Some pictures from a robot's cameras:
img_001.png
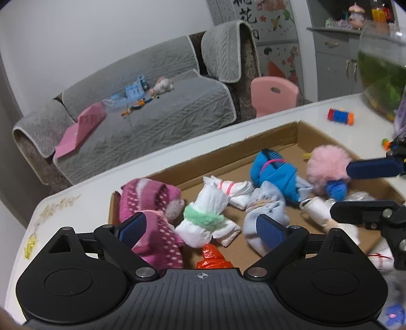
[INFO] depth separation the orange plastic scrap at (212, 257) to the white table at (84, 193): 21.5 centimeters
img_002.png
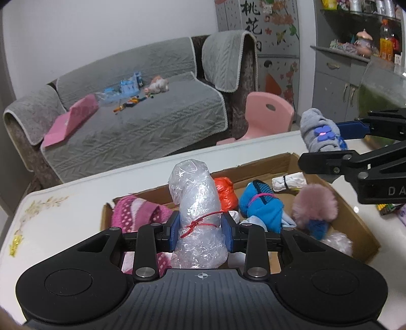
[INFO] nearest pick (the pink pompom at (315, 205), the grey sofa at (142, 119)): The pink pompom
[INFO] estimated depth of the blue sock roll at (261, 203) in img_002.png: 23.6 centimeters
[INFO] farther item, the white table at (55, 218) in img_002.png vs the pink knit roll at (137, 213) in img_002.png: The white table
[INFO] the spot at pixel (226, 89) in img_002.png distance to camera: 95.8 centimeters
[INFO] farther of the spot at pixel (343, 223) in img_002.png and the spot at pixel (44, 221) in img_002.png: The spot at pixel (44, 221) in img_002.png
